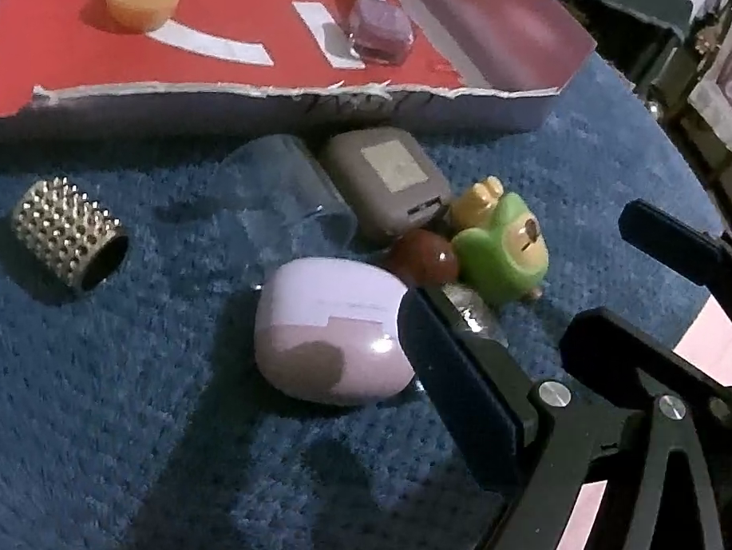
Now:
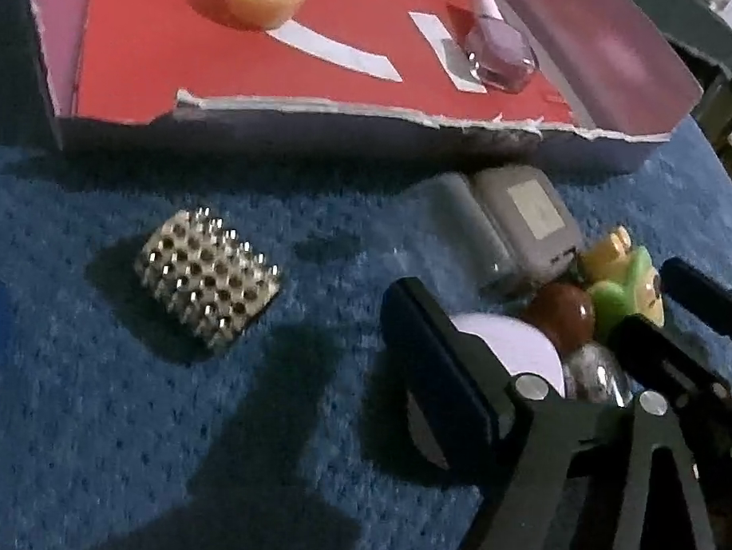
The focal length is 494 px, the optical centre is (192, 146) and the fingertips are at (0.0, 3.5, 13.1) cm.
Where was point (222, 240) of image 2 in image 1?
[73, 200]
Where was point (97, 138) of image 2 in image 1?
out of view
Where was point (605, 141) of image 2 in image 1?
[470, 98]
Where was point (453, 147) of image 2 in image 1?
[312, 116]
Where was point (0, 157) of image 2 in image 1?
out of view
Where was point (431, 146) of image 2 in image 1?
[284, 117]
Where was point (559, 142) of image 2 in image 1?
[419, 103]
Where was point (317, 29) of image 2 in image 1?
[195, 27]
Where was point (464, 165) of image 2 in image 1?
[324, 132]
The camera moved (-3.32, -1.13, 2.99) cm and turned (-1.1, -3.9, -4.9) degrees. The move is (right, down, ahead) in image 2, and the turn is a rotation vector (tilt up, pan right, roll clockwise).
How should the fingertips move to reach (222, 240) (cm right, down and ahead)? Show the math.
In image 1: (73, 200)
Lens distortion: small
Corrected for the turn = (73, 200) rotated by (1.1, 3.9, 4.9) degrees = (105, 181)
Parallax in x = 105 - 222 = -117 px
Pixels from centre = 105 - 192 = -87 px
Depth = (focal length * move right - pixels from centre * move ahead) / parallax = (494 * (-3.32) - (-87) * 2.99) / (-117) = (-1640.08 - (-260.13)) / (-117) = -1379.95 / (-117) = 11.8 cm
Right of the camera = (x - centre x) * depth / focal length = (222 - 192) * 11.8 / 494 = 0.7 cm
Down from the camera = (y - centre y) * depth / focal length = (240 - 146) * 11.8 / 494 = 2.2 cm
From the fingertips = (right, down, depth) - fingertips = (0.7, 2.2, 11.8) - (0.0, 3.5, 13.1) = (0.7, -1.3, -1.3) cm
Between the fingers? maybe
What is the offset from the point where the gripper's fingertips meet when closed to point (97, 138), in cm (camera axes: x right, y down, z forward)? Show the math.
In image 1: out of view, so can't triangulate
Depth: about 13.6 cm
Right of the camera = (x - centre x) * depth / focal length = (97 - 192) * 13.6 / 494 = -2.6 cm
Down from the camera = (y - centre y) * depth / focal length = (138 - 146) * 13.6 / 494 = -0.2 cm
From the fingertips = (right, down, depth) - fingertips = (-2.6, -0.2, 13.6) - (0.0, 3.5, 13.1) = (-2.6, -3.7, 0.5) cm
Between the fingers? no
